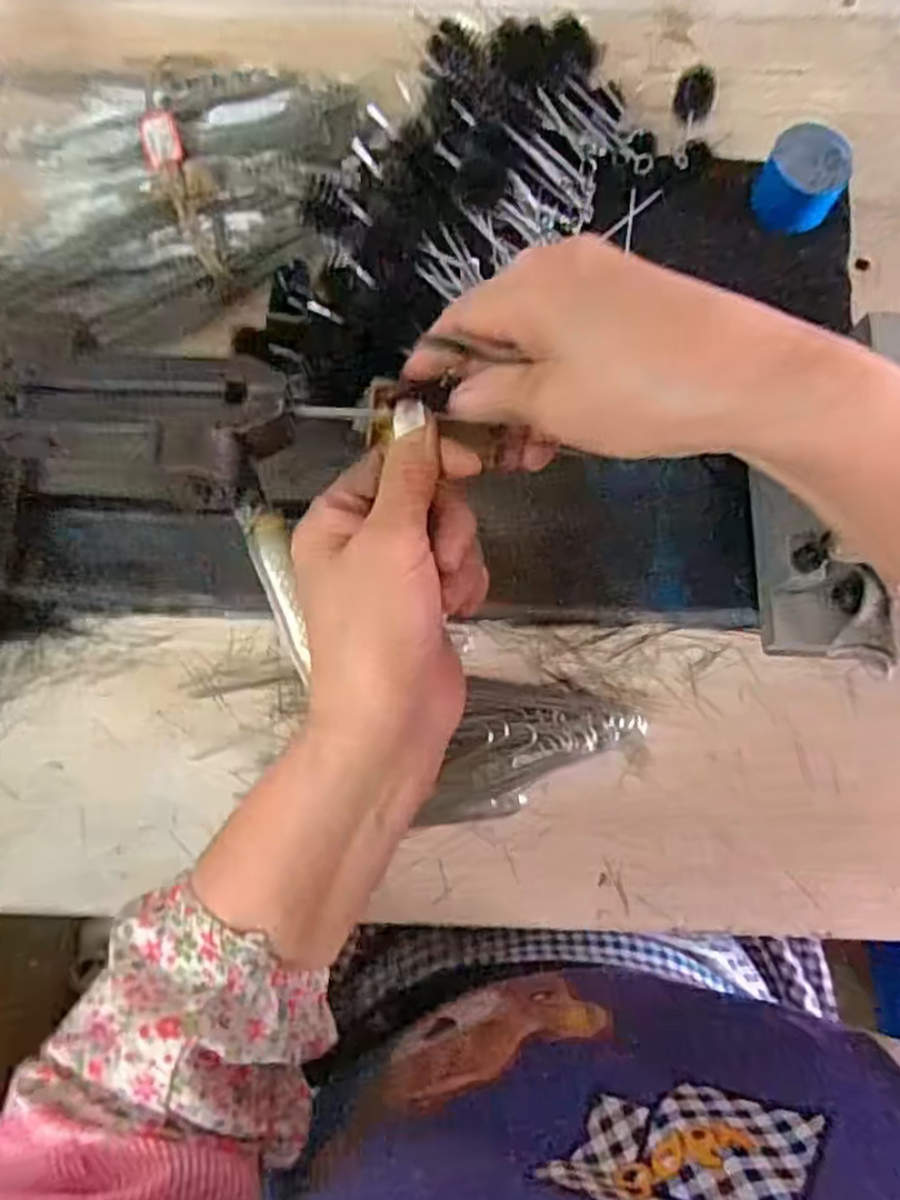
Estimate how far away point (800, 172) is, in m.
0.468
